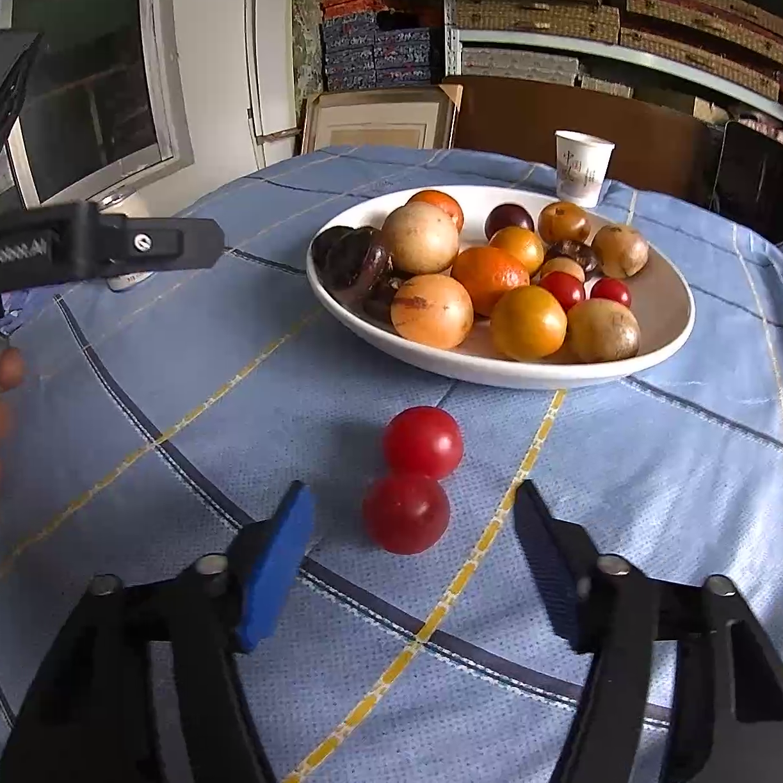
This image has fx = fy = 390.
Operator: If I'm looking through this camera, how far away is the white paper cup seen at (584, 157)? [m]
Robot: Estimated at 0.362 metres.
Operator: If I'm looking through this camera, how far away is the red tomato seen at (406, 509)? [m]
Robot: Estimated at 0.123 metres.
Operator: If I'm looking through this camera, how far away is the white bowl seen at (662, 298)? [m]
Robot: Estimated at 0.222 metres.
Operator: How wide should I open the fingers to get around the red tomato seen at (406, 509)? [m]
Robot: I'd put it at 0.029 metres.
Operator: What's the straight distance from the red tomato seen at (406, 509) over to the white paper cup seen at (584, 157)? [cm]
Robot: Best guess: 43.1 centimetres.
